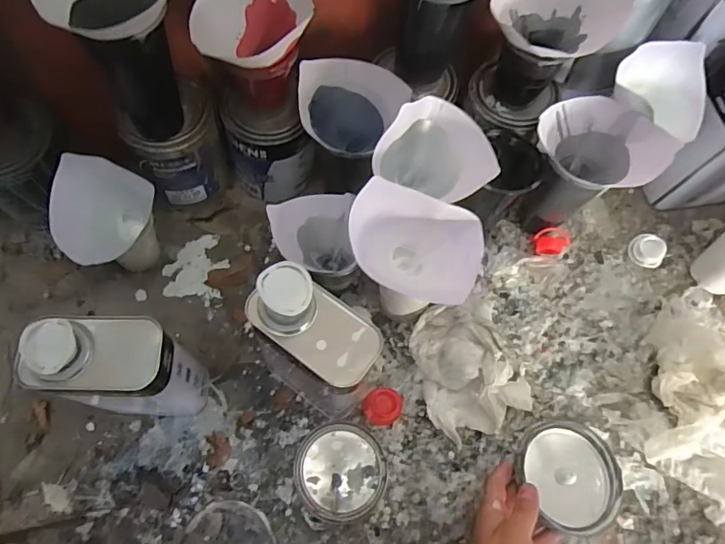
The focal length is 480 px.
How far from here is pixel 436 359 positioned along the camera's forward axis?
1.788 feet

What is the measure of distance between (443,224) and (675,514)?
402mm

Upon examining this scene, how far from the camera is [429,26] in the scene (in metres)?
0.49

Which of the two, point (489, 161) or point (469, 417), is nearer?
point (489, 161)

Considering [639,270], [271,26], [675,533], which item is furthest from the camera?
[639,270]

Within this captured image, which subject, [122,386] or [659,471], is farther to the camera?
[659,471]

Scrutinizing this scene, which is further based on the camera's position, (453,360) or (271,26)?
(453,360)

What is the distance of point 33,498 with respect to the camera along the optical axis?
0.49 metres

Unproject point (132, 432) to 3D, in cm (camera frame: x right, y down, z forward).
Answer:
(-25.8, 17.9, 52.1)

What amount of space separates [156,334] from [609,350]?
513 mm

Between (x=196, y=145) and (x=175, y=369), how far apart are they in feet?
0.85

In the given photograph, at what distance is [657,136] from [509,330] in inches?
9.98

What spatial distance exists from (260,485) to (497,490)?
0.790 ft

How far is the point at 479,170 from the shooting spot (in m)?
0.49

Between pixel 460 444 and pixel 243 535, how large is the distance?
246 mm

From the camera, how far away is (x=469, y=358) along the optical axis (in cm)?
53.2

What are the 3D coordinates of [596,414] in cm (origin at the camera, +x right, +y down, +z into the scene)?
(26.2, 16.0, 56.7)

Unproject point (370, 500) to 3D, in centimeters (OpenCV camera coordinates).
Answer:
(0.7, 24.0, 50.9)

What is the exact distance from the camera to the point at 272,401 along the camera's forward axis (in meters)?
0.55

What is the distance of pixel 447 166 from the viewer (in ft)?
1.74

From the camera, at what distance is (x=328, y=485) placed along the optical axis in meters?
0.51

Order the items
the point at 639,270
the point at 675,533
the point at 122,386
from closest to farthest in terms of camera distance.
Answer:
the point at 122,386 < the point at 675,533 < the point at 639,270

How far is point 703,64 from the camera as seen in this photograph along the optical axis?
56.0cm
